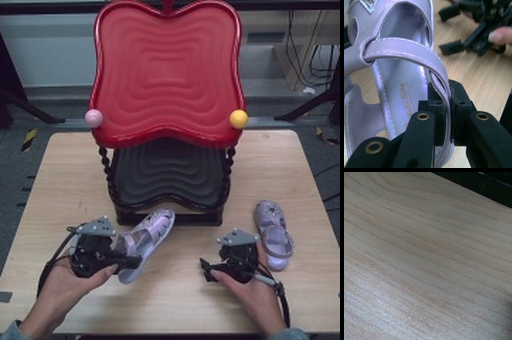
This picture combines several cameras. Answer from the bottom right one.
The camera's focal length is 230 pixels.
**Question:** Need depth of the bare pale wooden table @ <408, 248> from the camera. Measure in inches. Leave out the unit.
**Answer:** 4.6

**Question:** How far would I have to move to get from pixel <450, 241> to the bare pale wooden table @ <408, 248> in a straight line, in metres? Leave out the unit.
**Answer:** 0.022

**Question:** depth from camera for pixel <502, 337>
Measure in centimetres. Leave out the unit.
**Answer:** 9.8

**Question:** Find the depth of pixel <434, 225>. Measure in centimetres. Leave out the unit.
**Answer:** 12.6

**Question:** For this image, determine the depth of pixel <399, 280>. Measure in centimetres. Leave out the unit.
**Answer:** 10.8

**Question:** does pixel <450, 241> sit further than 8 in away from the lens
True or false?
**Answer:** false

